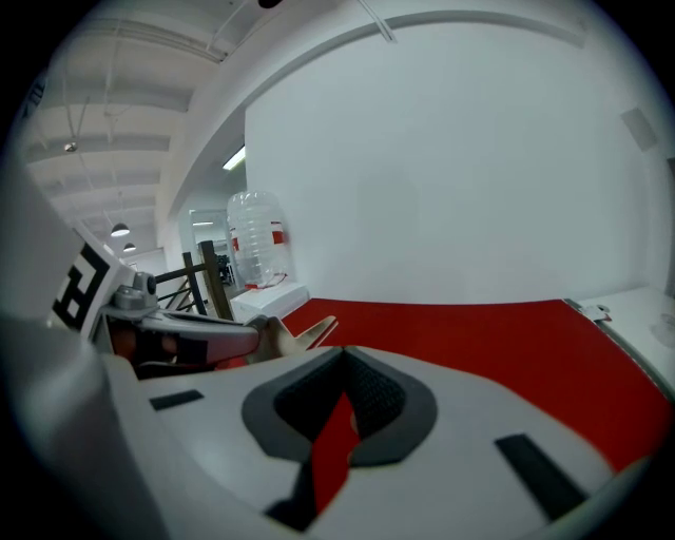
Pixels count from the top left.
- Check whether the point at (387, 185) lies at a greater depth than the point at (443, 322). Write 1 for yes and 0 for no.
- 1
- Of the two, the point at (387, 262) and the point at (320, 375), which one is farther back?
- the point at (387, 262)
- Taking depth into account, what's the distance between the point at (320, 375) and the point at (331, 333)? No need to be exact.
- 467 mm
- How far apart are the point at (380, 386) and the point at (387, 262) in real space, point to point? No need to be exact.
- 585 mm
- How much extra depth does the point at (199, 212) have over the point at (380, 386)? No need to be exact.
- 3190 mm
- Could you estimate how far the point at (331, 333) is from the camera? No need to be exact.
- 509 mm
